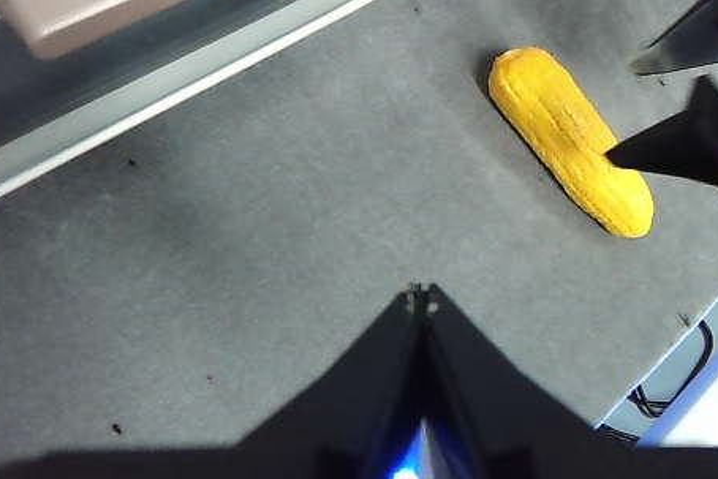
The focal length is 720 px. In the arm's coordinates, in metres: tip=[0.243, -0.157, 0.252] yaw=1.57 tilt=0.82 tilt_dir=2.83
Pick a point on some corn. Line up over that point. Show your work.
Corn: pixel (533, 90)
Spot straight below the gripper: (260, 426)
Offset right in the image ≈ 0.137 m
Offset up in the image ≈ 0.183 m
Image right, in the arm's axes = (cos(yaw), sin(yaw)) = (cos(1.57), sin(1.57)) = (0.001, 1.000)
Image up, in the arm's axes = (-sin(yaw), cos(yaw)) = (-1.000, 0.001)
Move = offset right · image right + offset up · image up = 0.137 · (0.001, 1.000) + 0.183 · (-1.000, 0.001) = (-0.183, 0.137) m
Target = tip + move = (0.243, -0.157) + (-0.183, 0.137) = (0.060, -0.020) m
Distance to move = √((-0.183)² + 0.137²) = 0.229 m
Lined up before moving (within 0.02 m)? 0.229 ≥ 0.02, so no
